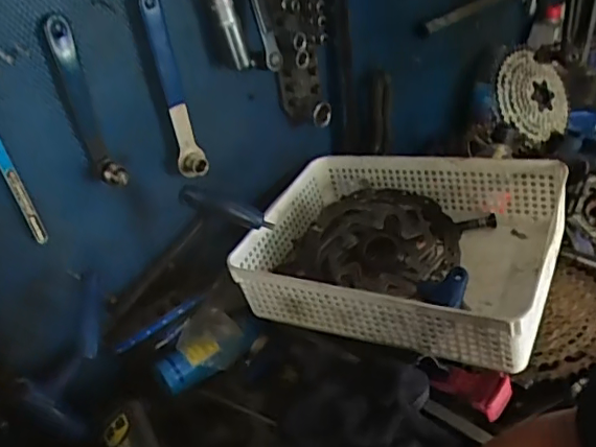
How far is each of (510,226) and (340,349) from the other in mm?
256

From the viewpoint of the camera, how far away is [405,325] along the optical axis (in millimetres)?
574

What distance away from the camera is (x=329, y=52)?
0.745 m

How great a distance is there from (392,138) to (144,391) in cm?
57.3

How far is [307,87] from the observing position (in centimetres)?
74.3

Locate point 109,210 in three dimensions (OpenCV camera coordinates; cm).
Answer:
(-19.6, -1.4, 61.6)

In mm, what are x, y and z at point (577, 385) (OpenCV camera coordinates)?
(269, 157, 574)

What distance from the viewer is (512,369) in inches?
21.46

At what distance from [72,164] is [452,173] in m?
0.432

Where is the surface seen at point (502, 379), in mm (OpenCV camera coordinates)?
(198, 151, 577)

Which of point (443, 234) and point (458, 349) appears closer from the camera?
point (458, 349)

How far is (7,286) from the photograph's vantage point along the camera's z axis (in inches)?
22.06

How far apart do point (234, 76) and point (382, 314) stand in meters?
0.302

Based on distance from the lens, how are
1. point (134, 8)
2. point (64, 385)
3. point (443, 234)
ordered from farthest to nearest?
point (443, 234)
point (64, 385)
point (134, 8)

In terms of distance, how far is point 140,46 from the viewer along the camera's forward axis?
0.562 metres

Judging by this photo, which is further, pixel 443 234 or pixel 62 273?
pixel 443 234

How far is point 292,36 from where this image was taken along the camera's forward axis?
0.669 m

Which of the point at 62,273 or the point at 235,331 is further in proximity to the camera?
the point at 235,331

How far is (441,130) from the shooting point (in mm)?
1029

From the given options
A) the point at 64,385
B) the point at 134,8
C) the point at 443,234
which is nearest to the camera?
the point at 134,8

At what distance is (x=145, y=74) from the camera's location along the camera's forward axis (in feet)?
1.900

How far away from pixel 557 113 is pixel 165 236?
748 mm

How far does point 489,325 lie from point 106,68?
1.357 ft
